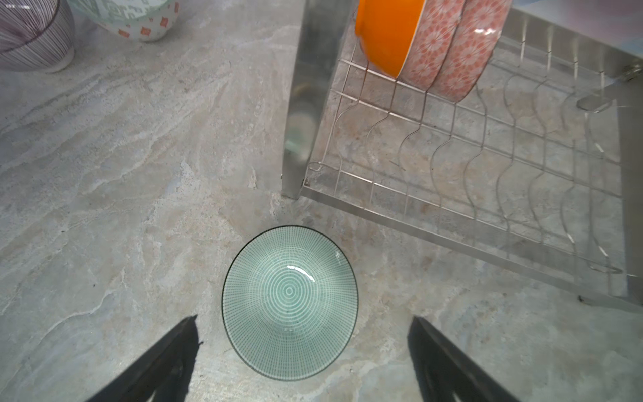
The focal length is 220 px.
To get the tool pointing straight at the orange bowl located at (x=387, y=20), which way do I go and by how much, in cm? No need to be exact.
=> 8 centimetres right; 13 centimetres up
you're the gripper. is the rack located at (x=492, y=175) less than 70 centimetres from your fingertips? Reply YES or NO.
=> YES
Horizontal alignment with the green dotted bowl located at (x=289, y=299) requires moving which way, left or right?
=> left
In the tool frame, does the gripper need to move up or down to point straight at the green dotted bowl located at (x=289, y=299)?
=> down
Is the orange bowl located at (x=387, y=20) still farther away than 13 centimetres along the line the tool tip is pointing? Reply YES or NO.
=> YES
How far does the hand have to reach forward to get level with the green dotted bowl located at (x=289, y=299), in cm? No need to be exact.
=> 11 centimetres
